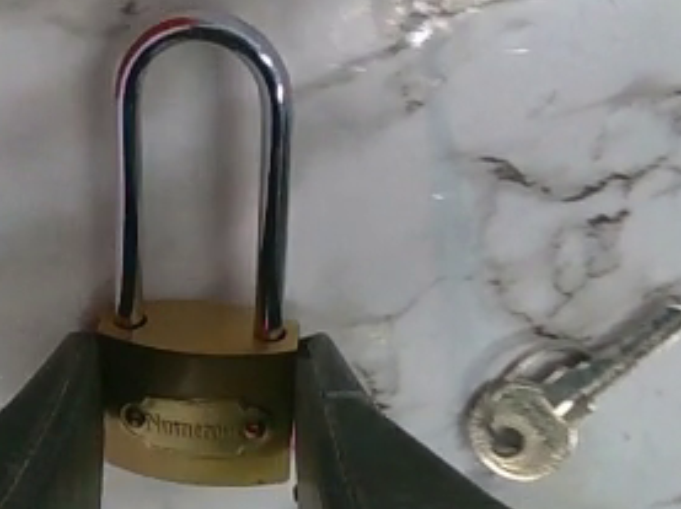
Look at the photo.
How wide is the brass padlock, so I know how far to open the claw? 2.4 centimeters
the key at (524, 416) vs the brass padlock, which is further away The key
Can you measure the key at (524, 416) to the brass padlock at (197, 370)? 6.4 centimeters
